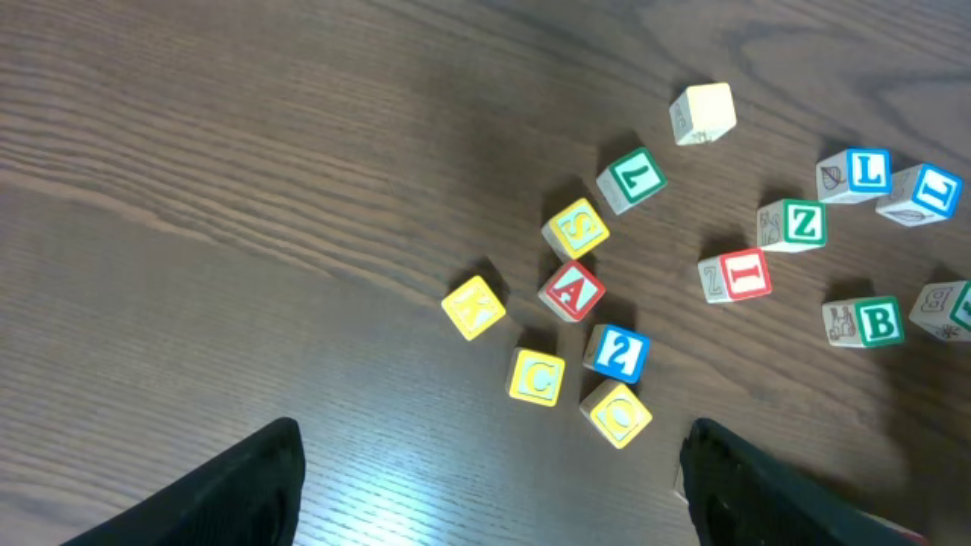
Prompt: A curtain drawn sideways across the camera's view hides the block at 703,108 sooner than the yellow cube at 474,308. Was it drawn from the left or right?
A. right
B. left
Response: A. right

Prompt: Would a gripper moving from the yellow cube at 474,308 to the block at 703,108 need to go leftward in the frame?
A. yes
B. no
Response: B. no

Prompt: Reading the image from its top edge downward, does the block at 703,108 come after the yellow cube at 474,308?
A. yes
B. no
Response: B. no

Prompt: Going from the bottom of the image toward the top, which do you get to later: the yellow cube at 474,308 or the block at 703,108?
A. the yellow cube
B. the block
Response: B. the block

